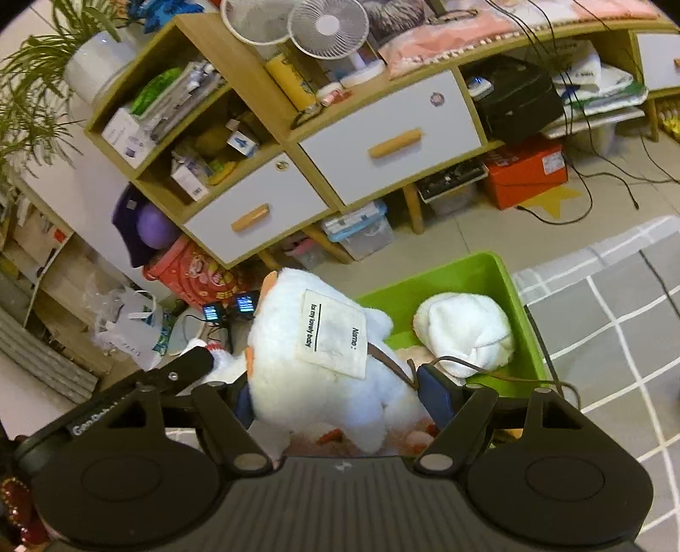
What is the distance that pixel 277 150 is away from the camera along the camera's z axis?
2.128ft

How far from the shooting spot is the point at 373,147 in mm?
641

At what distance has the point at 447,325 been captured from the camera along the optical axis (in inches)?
8.33

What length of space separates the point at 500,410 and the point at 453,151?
699 millimetres

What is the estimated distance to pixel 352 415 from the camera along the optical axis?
0.111 meters

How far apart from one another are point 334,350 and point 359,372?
1.2 centimetres

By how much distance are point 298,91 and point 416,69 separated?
34.7 centimetres

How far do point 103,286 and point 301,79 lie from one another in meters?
1.314

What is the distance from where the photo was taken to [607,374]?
0.181 m

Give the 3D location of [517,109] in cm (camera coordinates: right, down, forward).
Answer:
(36.4, -38.6, 50.0)

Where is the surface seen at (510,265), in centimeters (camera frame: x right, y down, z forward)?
(38.4, -6.9, 65.3)

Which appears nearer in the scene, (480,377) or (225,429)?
(225,429)

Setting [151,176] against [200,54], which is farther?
[151,176]

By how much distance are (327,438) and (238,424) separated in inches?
1.99

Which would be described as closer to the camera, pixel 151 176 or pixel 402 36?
pixel 402 36

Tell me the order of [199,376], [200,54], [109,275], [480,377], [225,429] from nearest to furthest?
[225,429]
[199,376]
[480,377]
[200,54]
[109,275]

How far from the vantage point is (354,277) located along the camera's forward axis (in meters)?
0.912

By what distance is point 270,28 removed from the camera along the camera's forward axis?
23.21 inches

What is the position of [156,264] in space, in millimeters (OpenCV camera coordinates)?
(-629, -105, 939)

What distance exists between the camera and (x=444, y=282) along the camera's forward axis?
0.269 m

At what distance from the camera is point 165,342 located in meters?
1.309

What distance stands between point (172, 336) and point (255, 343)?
1.434 meters

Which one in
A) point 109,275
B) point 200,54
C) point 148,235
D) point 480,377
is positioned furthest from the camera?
point 109,275
